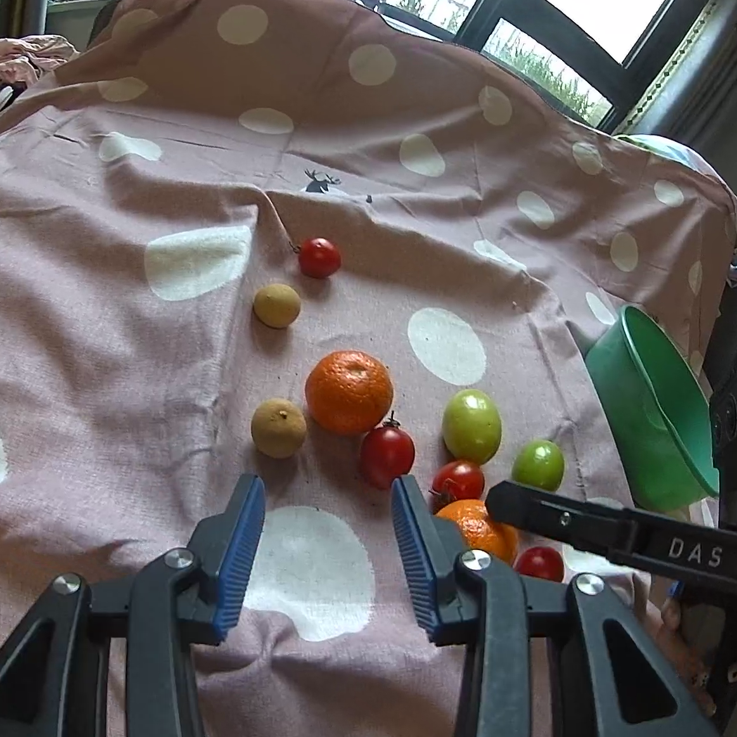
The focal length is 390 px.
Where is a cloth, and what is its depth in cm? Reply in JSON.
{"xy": [51, 364], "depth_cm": 16.3}
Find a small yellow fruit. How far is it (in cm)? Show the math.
Pixel: (276, 423)
Opposite edges: (278, 398), (278, 458)
Size in the image = 458 − 398 = 60 px
True size ≈ 2.7 cm
Depth = focal length × true size ÷ size in the image = 390 × 2.7 ÷ 60 = 17.6 cm
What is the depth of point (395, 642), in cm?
12.4
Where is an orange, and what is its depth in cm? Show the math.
Pixel: (350, 392)
Opposite edges: (322, 427), (374, 358)
Size in the image = √((374 − 322)² + (427 − 358)²) = 86 px
True size ≈ 4.2 cm
Depth = focal length × true size ÷ size in the image = 390 × 4.2 ÷ 86 = 19.0 cm
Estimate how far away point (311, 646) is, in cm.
11.7
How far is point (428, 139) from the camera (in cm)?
42.3
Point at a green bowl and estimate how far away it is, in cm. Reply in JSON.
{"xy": [653, 400], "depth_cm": 20.7}
